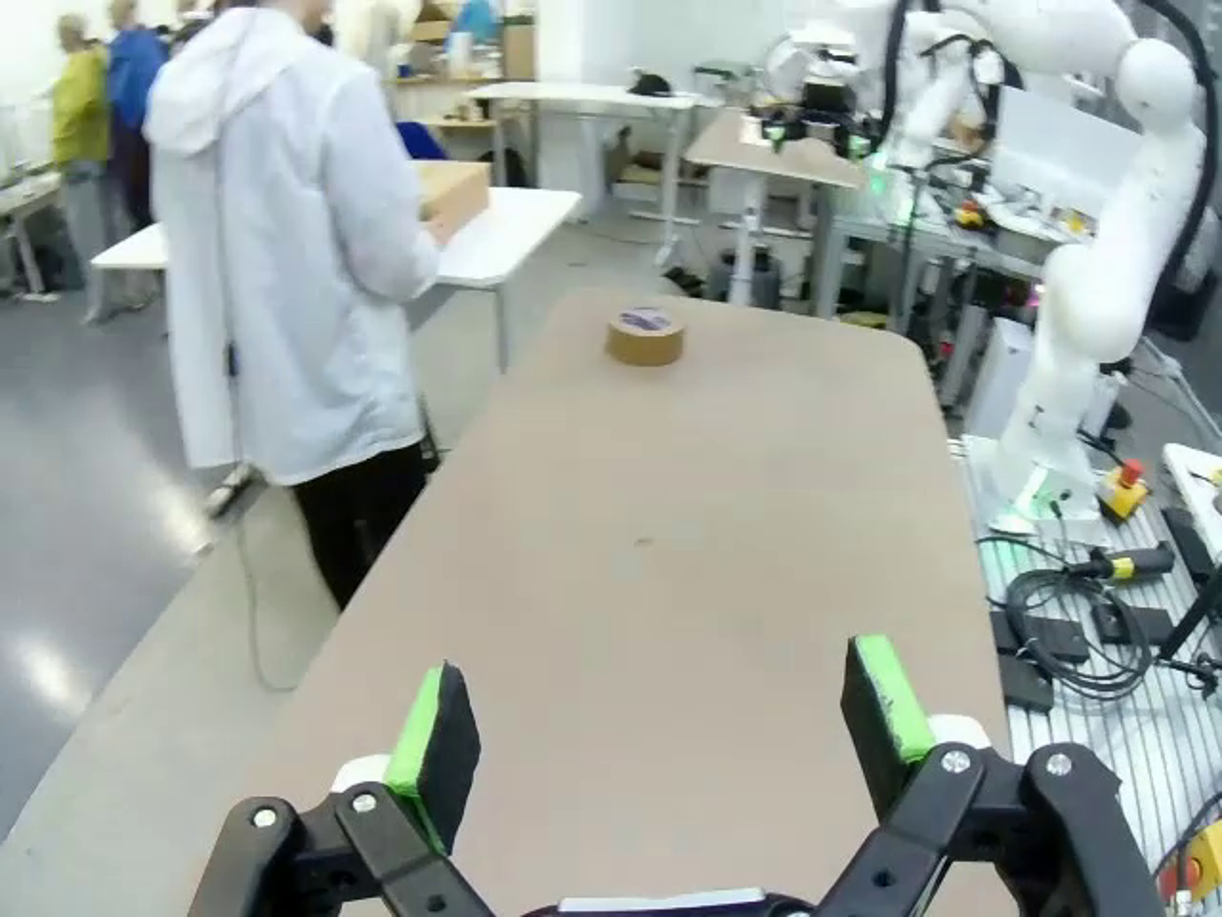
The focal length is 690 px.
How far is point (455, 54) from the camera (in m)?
4.082
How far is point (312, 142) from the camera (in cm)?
74.0
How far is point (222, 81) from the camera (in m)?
0.689
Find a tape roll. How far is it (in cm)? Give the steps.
Position in the image: (648, 339)
Endpoints: (608, 332), (682, 340)
Size in the image = √((682 − 608)² + (340 − 332)²) = 74 px
Actual size ≈ 10.2 cm
Depth = focal length × actual size / size in the image = 690 × 10.2 / 74 = 95.1 cm
